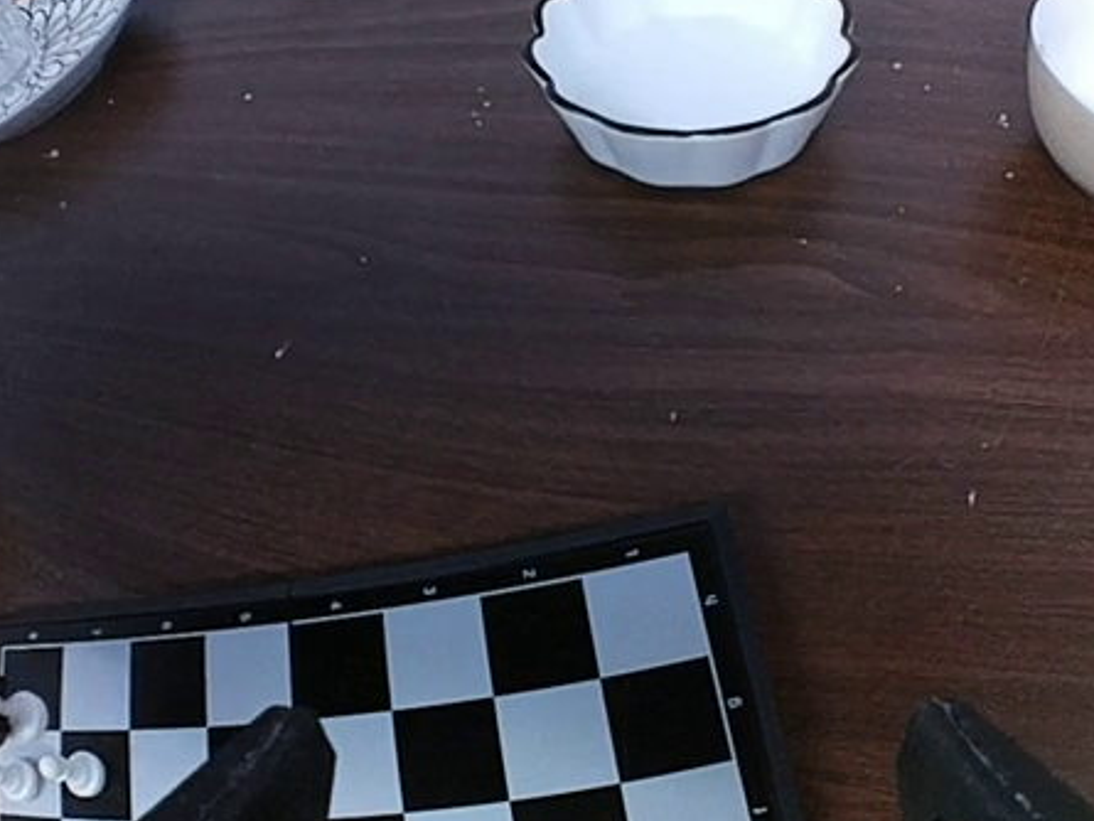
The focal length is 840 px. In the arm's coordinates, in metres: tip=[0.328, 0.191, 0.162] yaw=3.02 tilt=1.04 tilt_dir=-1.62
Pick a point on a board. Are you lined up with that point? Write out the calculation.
Board: pixel (549, 714)
Spot straight below the gripper: (678, 802)
Gap right in the image ≈ -0.036 m
Gap up in the image ≈ 0.027 m
Image right, in the arm's axes = (cos(yaw), sin(yaw)) = (cos(3.02), sin(3.02)) = (-0.993, 0.121)
Image up, in the arm's axes = (-sin(yaw), cos(yaw)) = (-0.121, -0.993)
Move = gap right * image right + gap up * image up = -0.036 * (-0.993, 0.121) + 0.027 * (-0.121, -0.993) = (0.032, -0.031) m
Goal = tip + move = (0.328, 0.191) + (0.032, -0.031) = (0.360, 0.160) m
Length of the move = sqrt(0.032^2 + (-0.031)^2) = 0.045 m
Lined up (within 0.02 m)? 0.045 >= 0.02, so no
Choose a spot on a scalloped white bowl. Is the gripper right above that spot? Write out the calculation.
Scalloped white bowl: pixel (692, 62)
Spot straight below the gripper: (678, 802)
Gap right in the image ≈ 0.024 m
Gap up in the image ≈ 0.306 m
Image right, in the arm's axes = (cos(yaw), sin(yaw)) = (cos(3.02), sin(3.02)) = (-0.993, 0.121)
Image up, in the arm's axes = (-sin(yaw), cos(yaw)) = (-0.121, -0.993)
Move = gap right * image right + gap up * image up = 0.024 * (-0.993, 0.121) + 0.306 * (-0.121, -0.993) = (-0.061, -0.301) m
Goal = tip + move = (0.328, 0.191) + (-0.061, -0.301) = (0.267, -0.110) m
Length of the move = sqrt((-0.061)^2 + (-0.301)^2) = 0.307 m
Lined up (within 0.02 m)? 0.307 >= 0.02, so no
